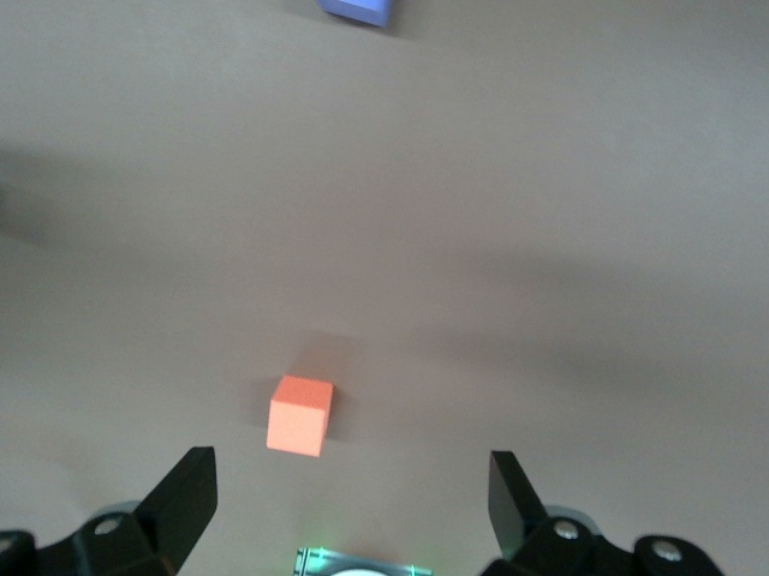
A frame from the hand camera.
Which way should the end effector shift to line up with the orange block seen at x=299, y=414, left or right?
Left
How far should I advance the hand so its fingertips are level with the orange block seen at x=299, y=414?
About 33.8 centimetres
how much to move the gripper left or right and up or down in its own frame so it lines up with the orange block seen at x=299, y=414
8.3 centimetres to the left and 11.8 centimetres down
